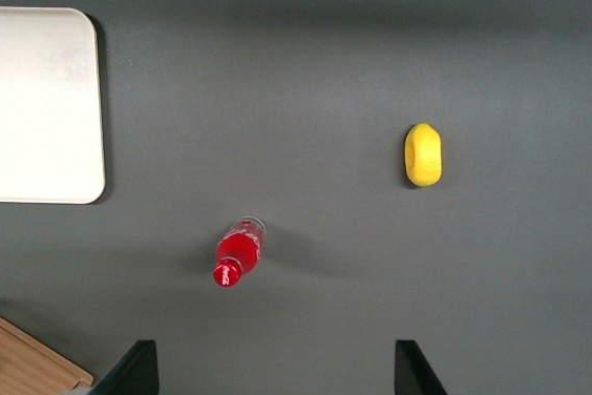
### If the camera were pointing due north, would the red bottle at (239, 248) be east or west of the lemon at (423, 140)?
west

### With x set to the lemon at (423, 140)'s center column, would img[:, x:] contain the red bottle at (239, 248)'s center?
no

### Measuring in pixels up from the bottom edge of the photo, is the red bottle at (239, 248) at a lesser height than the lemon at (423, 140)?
yes

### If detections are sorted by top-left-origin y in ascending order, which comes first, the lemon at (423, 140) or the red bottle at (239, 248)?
the lemon

